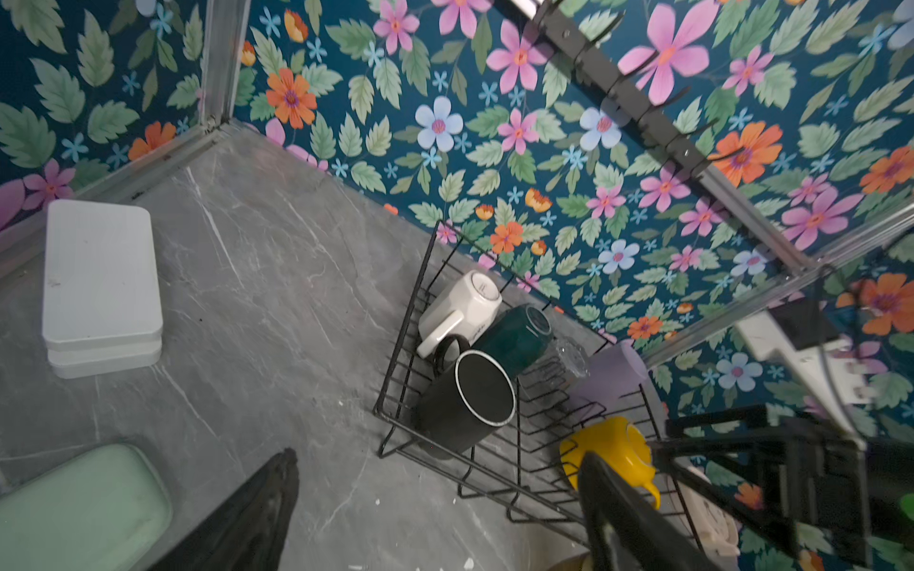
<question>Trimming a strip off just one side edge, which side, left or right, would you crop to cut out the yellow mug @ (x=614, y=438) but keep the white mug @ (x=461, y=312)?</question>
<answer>right</answer>
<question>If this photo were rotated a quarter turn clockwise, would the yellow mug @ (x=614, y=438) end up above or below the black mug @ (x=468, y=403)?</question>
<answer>below</answer>
